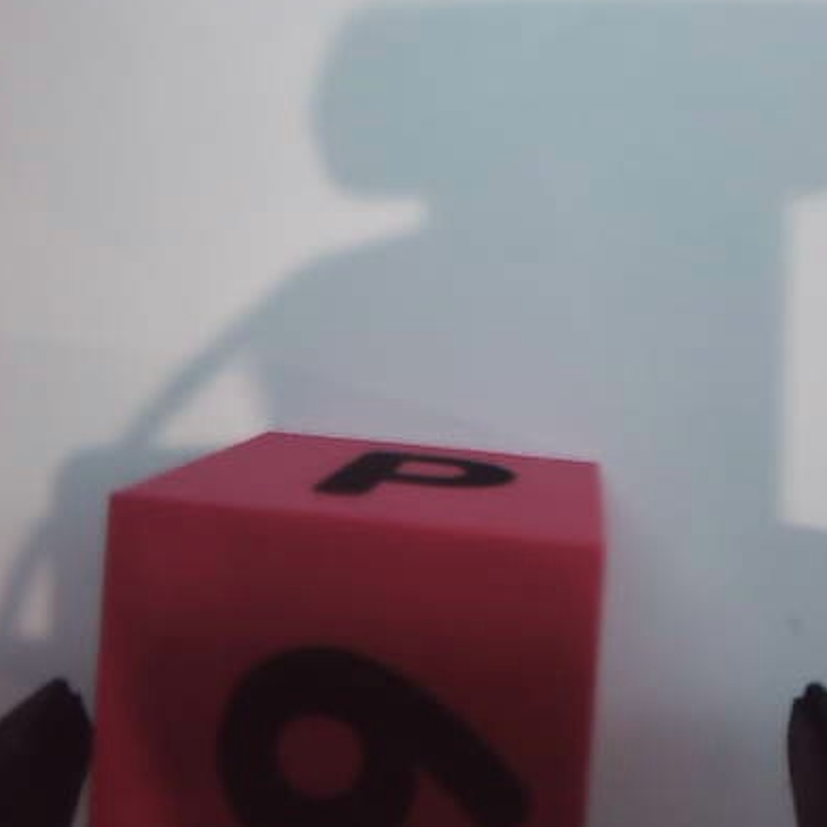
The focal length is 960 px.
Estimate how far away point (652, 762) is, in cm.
14.7
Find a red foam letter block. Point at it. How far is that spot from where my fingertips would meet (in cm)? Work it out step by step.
Where the fingertips would meet: at (443, 720), depth: about 9.6 cm
Red foam letter block: at (348, 654), depth: about 9.6 cm
Forward = object depth - fingertip depth = 9.6 - 9.6 = 0.0 cm
Right of the fingertips: about -1.0 cm
Down from the fingertips: about -0.6 cm
Straight-line distance = sqrt(forward^2 + right^2 + down^2) = sqrt(0.0^2 + (-1.0)^2 + (-0.6)^2) = 1.2 cm
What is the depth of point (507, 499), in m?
0.114
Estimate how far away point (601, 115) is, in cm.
14.5
